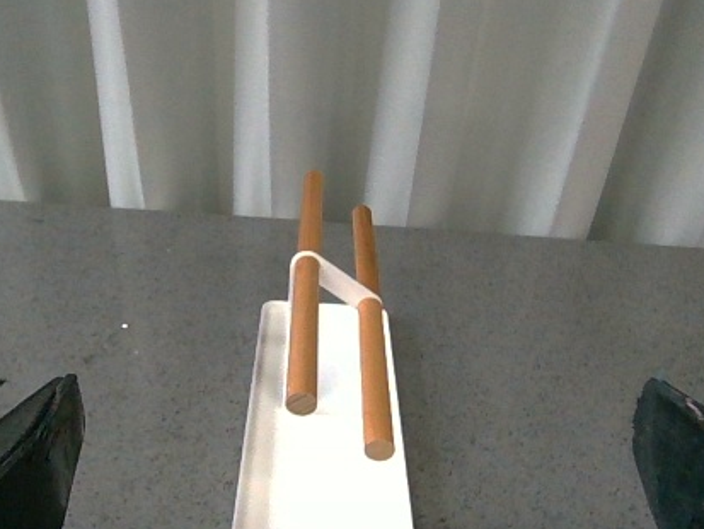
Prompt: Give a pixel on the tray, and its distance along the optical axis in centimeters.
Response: (323, 499), 42.5 cm

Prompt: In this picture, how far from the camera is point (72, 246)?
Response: Around 65.7 cm

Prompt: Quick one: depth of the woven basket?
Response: I can't answer that: there isn't a woven basket in the photo.

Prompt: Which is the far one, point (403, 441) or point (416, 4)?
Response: Point (416, 4)

